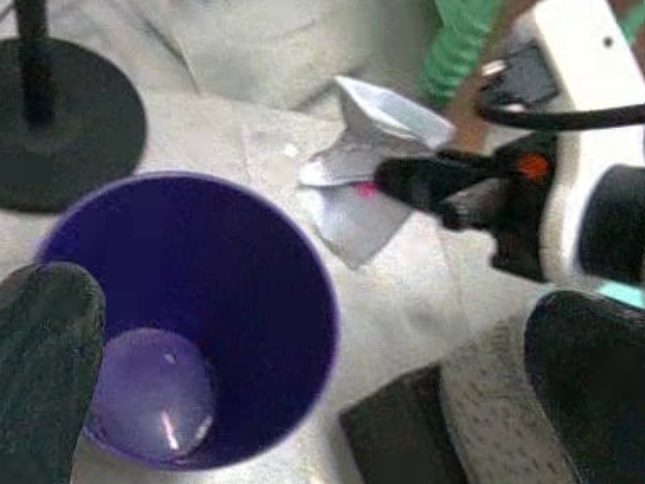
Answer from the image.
[request] Please compute the straight-line distance between point (x=31, y=340) and point (x=219, y=42).
a. 11177 millimetres
b. 5136 millimetres
c. 1085 millimetres
d. 2360 millimetres
[reply] c.
[request] What depth would a depth sensor at the camera report for point (x=205, y=19)?
a. 1109 millimetres
b. 685 millimetres
c. 423 millimetres
[reply] a.
[request] At what distance from the camera does point (x=257, y=229) appear?
a. 668 millimetres
b. 1214 millimetres
c. 368 millimetres
[reply] a.
